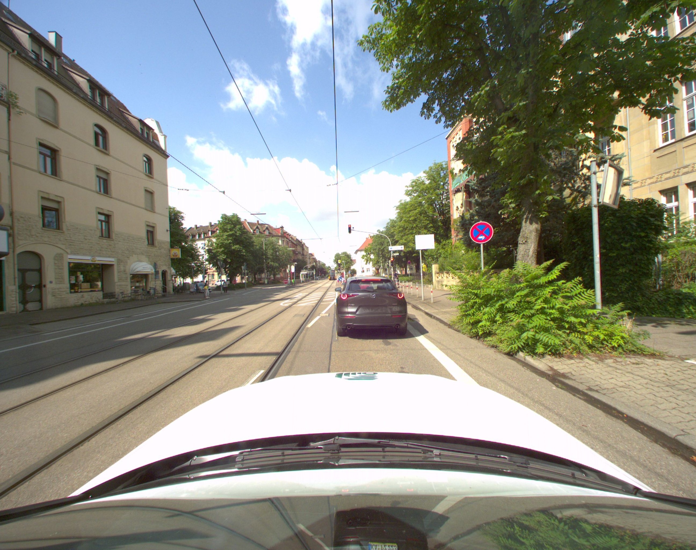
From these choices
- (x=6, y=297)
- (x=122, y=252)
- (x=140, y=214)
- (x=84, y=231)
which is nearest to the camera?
(x=6, y=297)

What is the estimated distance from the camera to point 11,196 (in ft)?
46.1

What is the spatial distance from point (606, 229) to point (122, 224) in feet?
101

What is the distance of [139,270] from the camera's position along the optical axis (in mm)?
23134

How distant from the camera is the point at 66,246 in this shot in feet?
57.9

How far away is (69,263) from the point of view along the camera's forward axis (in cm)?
1780

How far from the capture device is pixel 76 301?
18.1 meters

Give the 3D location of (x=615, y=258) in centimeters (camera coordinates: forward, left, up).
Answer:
(695, -701, 40)

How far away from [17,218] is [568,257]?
88.9 feet

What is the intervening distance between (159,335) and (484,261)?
48.9 ft

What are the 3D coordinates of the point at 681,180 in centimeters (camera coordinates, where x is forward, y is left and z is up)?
(1032, -1302, 365)

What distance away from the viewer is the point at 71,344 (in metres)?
7.18

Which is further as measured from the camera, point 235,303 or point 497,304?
point 235,303

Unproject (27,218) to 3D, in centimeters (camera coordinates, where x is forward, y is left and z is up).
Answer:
(1543, 1930, 323)

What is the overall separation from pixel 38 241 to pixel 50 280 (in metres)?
2.46

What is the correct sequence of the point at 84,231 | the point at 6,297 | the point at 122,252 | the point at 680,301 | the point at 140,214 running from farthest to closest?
the point at 140,214 → the point at 122,252 → the point at 84,231 → the point at 6,297 → the point at 680,301

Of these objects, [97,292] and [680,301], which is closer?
[680,301]

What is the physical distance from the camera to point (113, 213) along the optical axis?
21566 mm

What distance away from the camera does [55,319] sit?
12875mm

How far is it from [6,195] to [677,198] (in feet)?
103

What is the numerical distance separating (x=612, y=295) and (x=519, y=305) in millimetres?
4159

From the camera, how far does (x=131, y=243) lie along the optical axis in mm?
23291

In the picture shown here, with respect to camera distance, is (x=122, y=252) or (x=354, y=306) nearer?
(x=354, y=306)
